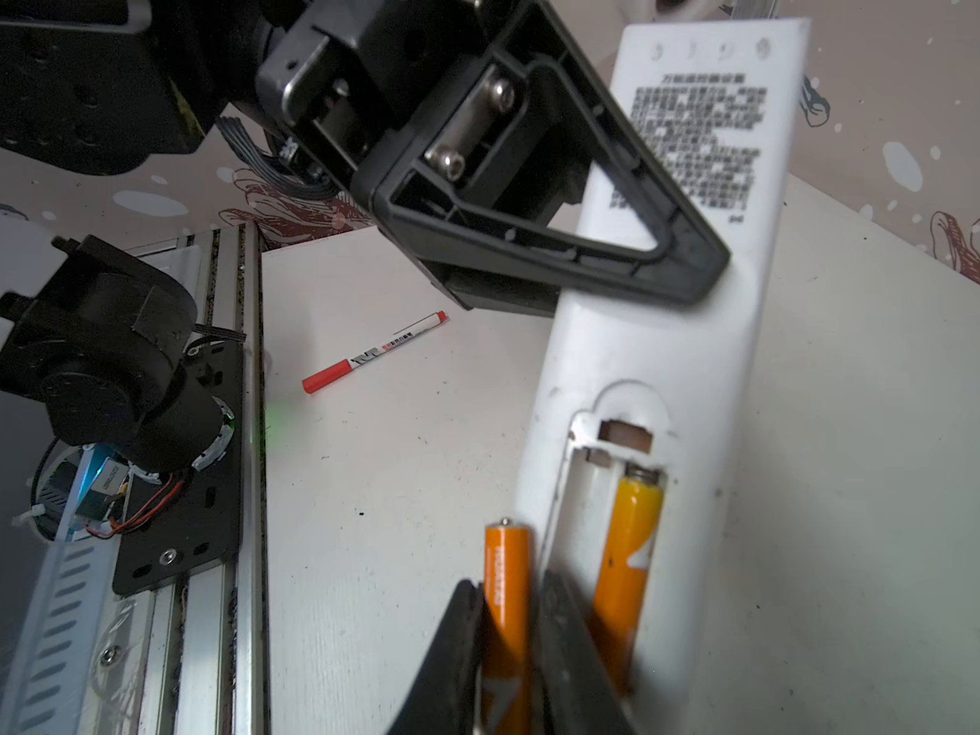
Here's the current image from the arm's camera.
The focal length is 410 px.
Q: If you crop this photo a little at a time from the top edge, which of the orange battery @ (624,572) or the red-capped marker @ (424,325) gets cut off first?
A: the red-capped marker
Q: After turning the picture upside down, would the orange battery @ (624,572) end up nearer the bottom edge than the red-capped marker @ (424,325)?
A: no
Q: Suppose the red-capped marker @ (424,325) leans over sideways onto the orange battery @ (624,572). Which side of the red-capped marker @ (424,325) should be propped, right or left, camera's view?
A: right
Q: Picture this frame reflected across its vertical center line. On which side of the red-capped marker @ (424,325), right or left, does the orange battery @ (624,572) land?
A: left
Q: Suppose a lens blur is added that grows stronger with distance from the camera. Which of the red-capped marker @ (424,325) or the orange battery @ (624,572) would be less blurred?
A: the orange battery
